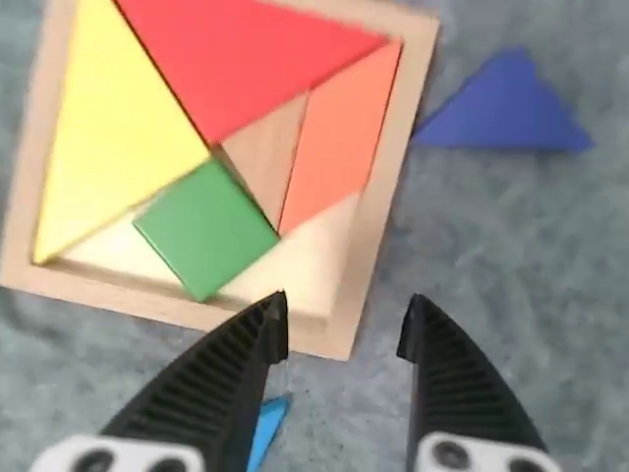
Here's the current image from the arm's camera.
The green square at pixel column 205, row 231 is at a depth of 15.3 cm.
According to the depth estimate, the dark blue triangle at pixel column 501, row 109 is 14.9 cm from the camera.
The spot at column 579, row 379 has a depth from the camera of 17.2 cm.
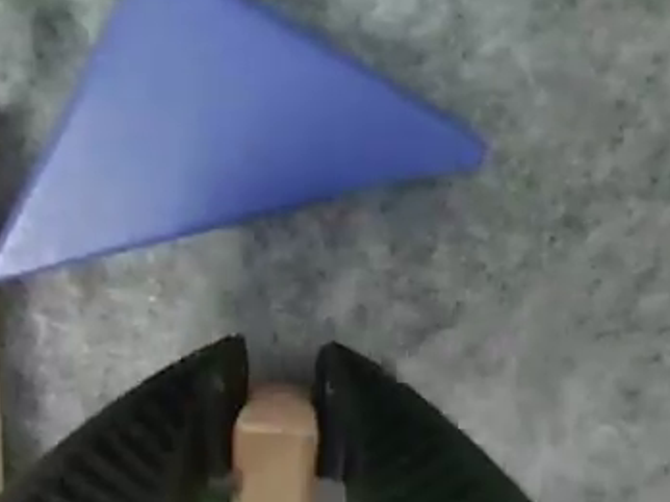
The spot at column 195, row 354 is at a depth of 12.2 cm.
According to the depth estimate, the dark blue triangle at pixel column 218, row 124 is 11.2 cm from the camera.
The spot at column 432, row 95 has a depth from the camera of 11.5 cm.
